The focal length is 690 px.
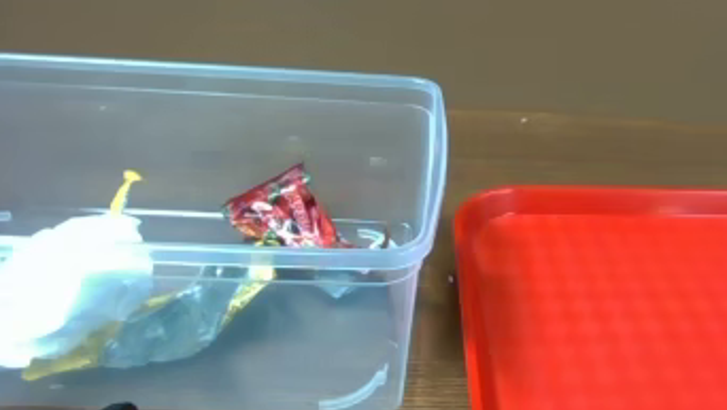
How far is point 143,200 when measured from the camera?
0.468 m

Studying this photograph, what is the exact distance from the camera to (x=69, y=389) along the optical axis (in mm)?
337

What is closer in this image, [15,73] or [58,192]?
[15,73]

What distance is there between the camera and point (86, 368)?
1.096 ft

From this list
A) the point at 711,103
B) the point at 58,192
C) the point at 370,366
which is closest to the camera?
the point at 370,366

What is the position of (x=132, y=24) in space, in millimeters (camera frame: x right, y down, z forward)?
(-184, -148, 603)

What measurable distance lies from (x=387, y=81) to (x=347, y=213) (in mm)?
95

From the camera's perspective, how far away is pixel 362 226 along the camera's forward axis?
0.448 metres

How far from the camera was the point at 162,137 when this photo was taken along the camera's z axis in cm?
44.1

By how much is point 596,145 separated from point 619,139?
2.6 centimetres

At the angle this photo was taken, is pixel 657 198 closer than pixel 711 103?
Yes

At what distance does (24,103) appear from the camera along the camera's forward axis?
17.37 inches

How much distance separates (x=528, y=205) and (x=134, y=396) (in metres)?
0.259

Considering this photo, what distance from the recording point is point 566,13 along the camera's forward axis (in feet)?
1.833

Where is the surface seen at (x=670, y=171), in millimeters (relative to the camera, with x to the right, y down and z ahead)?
(241, -27, 511)

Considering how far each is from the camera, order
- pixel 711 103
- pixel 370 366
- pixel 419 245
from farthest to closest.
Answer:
pixel 711 103 > pixel 370 366 > pixel 419 245

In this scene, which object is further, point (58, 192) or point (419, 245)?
point (58, 192)

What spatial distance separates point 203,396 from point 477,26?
0.377 metres

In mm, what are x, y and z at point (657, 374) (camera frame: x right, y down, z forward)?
(147, 86, 327)

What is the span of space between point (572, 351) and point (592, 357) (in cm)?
1.0

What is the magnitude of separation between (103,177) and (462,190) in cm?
23.2

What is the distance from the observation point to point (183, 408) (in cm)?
32.7

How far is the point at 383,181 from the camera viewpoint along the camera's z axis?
0.435 metres
